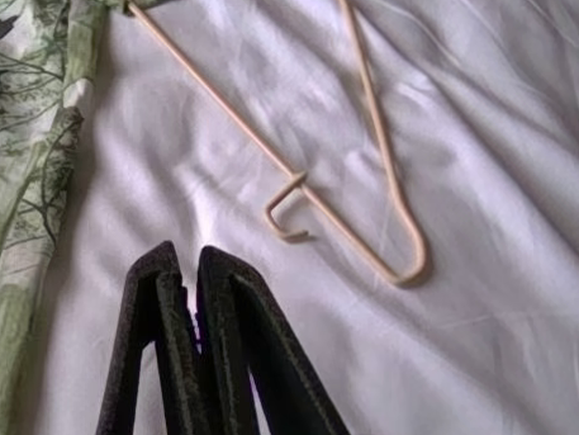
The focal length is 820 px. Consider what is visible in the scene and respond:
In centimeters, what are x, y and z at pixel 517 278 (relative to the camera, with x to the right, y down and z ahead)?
(9.6, 2.7, 37.5)

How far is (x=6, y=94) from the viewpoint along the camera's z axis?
1.365ft

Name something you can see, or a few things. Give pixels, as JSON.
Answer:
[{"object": "hanger", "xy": [331, 97]}]

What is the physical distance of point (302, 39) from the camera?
1.501ft

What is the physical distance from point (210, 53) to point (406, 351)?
0.641 ft

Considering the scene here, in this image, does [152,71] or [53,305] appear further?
[152,71]

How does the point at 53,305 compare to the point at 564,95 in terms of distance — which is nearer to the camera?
the point at 53,305

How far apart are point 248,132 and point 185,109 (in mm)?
36

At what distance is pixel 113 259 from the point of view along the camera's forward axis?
13.95 inches

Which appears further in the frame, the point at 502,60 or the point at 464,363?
the point at 502,60

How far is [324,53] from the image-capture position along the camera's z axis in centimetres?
45.2

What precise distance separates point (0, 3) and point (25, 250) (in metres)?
0.184

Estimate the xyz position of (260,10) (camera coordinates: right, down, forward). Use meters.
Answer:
(-0.018, -0.113, 0.468)

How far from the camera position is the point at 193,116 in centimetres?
41.6

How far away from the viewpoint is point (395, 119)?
0.427m

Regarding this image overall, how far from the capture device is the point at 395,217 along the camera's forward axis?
388 mm

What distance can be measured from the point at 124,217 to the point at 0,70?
125 mm

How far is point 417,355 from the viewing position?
34.1cm
